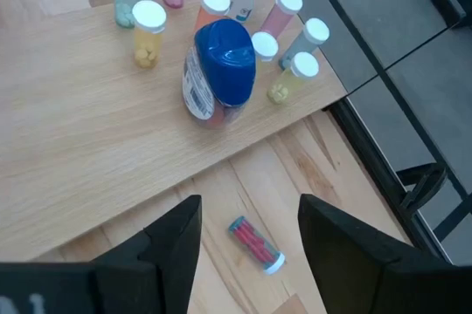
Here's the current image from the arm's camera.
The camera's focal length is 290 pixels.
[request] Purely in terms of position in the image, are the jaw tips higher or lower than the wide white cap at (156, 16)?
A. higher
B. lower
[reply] B
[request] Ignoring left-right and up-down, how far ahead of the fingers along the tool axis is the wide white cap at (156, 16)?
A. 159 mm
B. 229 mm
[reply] A
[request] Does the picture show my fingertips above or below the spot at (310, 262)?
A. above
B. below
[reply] A
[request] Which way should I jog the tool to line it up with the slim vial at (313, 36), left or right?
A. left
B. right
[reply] B
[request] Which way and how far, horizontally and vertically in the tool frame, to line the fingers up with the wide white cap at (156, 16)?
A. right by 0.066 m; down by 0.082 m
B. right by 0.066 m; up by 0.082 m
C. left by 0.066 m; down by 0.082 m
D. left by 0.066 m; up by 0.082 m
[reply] D
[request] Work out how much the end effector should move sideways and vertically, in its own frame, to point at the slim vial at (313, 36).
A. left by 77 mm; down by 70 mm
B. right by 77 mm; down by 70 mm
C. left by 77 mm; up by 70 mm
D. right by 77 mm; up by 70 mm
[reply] D
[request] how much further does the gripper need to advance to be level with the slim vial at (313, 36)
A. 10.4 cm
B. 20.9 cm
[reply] B
